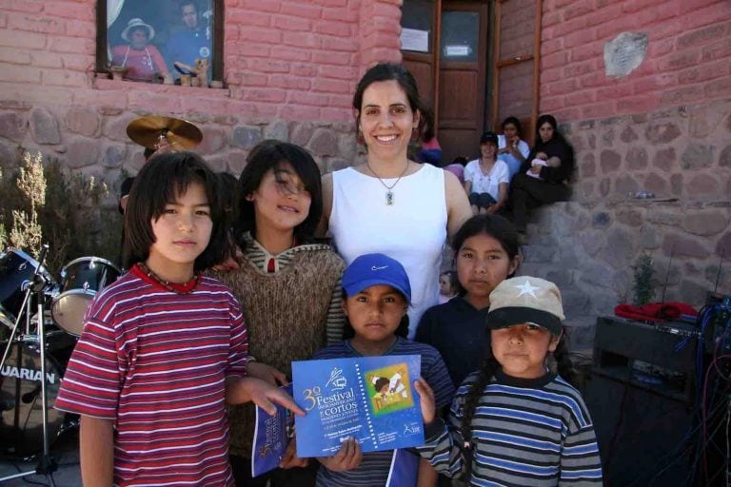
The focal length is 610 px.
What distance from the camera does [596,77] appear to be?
602cm

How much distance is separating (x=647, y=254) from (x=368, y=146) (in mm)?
4036

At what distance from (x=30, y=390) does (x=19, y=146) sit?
2.30 m

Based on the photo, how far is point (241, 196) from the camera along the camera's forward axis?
6.74 ft

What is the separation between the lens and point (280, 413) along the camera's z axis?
179 centimetres

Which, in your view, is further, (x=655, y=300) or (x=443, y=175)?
(x=655, y=300)

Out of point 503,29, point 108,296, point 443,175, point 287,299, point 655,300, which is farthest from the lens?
point 503,29

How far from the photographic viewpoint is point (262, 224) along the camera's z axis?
2.03 meters

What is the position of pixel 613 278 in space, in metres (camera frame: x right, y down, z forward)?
(2.33, 0.33, 5.74)

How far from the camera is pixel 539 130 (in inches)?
259

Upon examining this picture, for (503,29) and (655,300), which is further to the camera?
(503,29)

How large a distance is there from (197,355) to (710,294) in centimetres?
244

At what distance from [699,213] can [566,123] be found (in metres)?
1.94

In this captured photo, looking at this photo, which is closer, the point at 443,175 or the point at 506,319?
the point at 506,319

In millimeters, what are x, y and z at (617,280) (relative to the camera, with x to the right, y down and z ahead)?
(2346, 342, 5695)

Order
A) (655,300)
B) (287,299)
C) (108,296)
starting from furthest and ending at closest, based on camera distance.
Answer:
(655,300) > (287,299) > (108,296)

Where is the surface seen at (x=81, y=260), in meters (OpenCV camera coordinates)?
(-1.70, 0.10, 3.66)

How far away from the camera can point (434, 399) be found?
181 centimetres

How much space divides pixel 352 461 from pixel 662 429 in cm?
188

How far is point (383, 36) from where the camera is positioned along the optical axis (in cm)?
561

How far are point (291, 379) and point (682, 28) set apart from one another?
4849mm

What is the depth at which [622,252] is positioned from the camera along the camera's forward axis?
568 cm

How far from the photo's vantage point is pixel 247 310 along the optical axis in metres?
1.91
